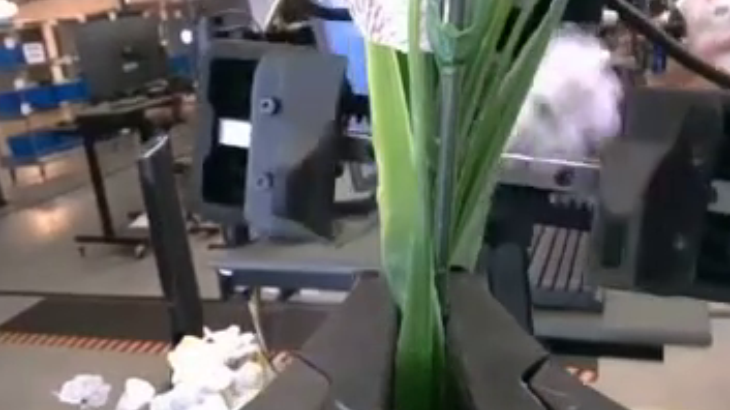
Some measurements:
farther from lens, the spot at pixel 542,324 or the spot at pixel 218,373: the spot at pixel 542,324
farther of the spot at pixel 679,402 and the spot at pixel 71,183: the spot at pixel 71,183
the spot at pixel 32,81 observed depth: 5.42 meters
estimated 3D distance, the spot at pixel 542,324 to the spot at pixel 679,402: 1.70 meters
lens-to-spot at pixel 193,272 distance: 2.64 meters
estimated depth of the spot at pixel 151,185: 2.49 meters
